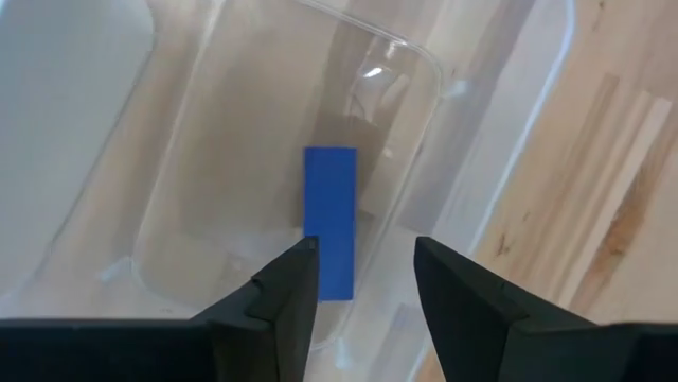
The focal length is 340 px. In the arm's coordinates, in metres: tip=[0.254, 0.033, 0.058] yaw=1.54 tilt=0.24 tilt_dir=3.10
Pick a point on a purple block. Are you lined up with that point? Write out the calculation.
Purple block: at (329, 222)
Where the gripper would land: (360, 214)
Offset right in the picture ~ -0.015 m
Offset up in the picture ~ 0.000 m
Picture right, in the arm's axes = (cos(yaw), sin(yaw)) = (cos(1.54), sin(1.54)) = (0.031, 1.000)
Picture up, in the arm's axes = (-sin(yaw), cos(yaw)) = (-1.000, 0.031)
Move = offset right * picture right + offset up * picture up = -0.015 * (0.031, 1.000) + 0.000 * (-1.000, 0.031) = (0.000, -0.015) m
Target = tip + move = (0.254, 0.033) + (0.000, -0.015) = (0.254, 0.018) m
Distance to move = sqrt(0.000**2 + (-0.015)**2) = 0.015 m
Lined up (within 0.02 m)? 0.015 < 0.02, so yes
